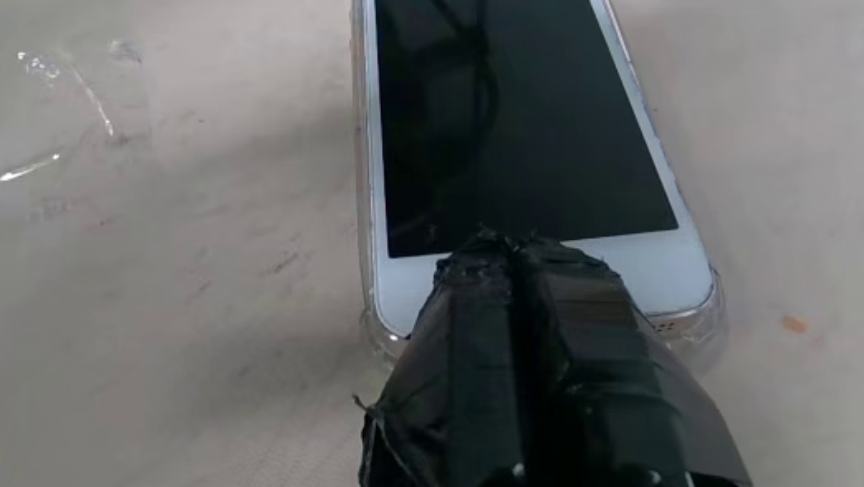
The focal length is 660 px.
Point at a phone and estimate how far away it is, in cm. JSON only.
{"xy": [555, 118], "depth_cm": 13.0}
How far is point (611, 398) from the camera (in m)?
0.061
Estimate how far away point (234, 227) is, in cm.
12.4
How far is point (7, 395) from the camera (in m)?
0.108
